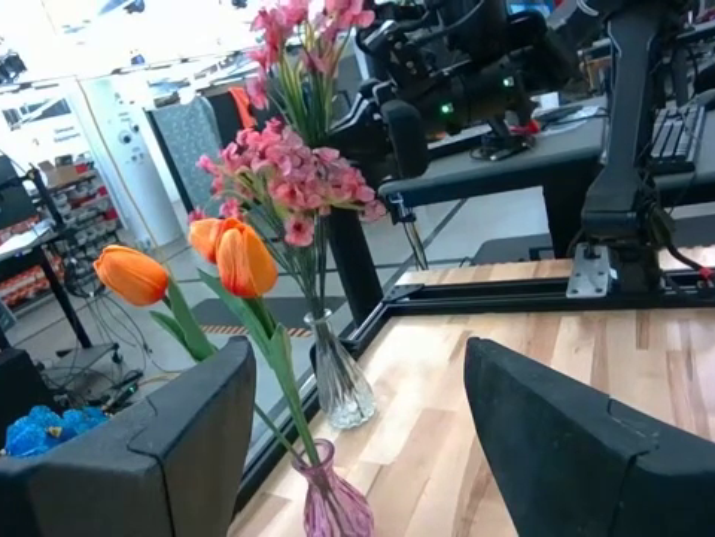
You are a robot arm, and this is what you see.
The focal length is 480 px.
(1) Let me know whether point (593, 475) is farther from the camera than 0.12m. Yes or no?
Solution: No.
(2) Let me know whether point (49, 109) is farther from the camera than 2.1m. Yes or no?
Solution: Yes.
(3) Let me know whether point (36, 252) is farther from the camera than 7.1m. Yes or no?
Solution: No.
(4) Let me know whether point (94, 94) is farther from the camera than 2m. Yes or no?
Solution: Yes.
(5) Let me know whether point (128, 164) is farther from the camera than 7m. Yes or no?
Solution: No.
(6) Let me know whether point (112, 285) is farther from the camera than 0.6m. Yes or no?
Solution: No.
